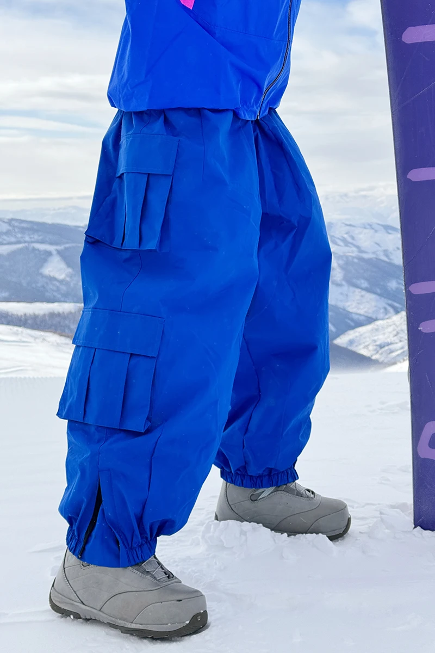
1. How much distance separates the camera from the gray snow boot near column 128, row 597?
About 187.7 centimeters.
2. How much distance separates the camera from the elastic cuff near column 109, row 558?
About 189.4 centimeters.
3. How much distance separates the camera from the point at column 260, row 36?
About 196.9 centimeters.
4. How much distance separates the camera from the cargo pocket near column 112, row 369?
About 187.1 centimeters.
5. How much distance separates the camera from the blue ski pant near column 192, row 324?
About 189.0 centimeters.
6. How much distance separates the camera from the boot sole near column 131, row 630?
About 186.4 centimeters.
